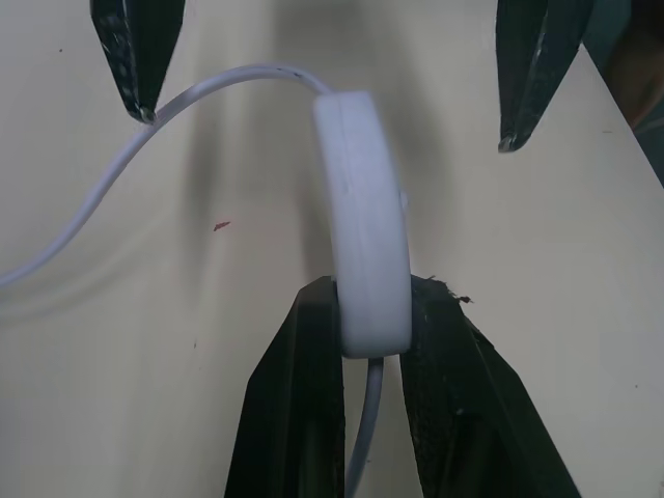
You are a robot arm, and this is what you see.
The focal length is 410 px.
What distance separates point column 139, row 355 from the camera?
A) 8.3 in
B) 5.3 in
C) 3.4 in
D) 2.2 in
B) 5.3 in
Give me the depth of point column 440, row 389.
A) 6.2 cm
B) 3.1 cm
A) 6.2 cm
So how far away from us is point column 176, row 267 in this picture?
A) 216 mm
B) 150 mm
B) 150 mm
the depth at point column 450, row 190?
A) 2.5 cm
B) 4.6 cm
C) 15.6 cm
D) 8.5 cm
C) 15.6 cm
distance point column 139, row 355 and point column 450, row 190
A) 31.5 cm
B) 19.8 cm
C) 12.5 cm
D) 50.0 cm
C) 12.5 cm
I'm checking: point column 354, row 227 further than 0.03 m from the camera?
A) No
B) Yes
B) Yes
